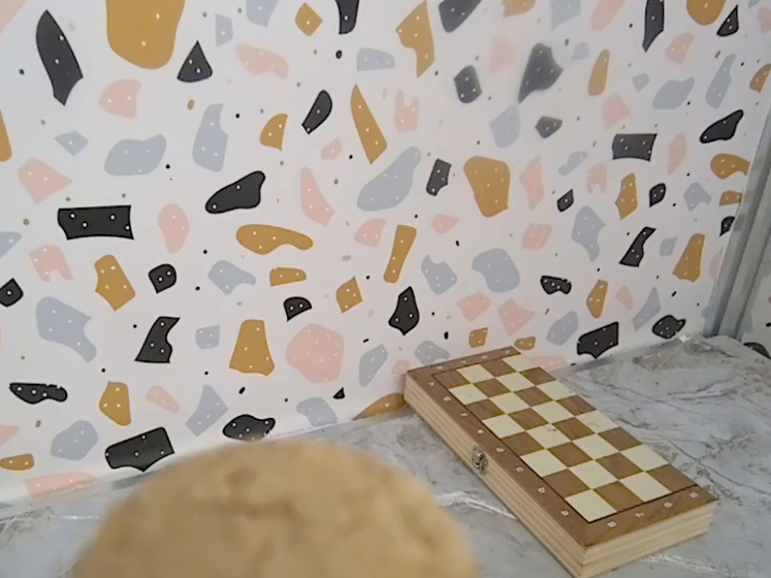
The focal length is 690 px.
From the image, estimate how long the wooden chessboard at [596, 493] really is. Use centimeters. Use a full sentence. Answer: At its longest, the wooden chessboard at [596, 493] measures roughly 23.3 centimeters.
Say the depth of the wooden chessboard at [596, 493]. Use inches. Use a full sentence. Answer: The wooden chessboard at [596, 493] is at a depth of 20.1 inches.
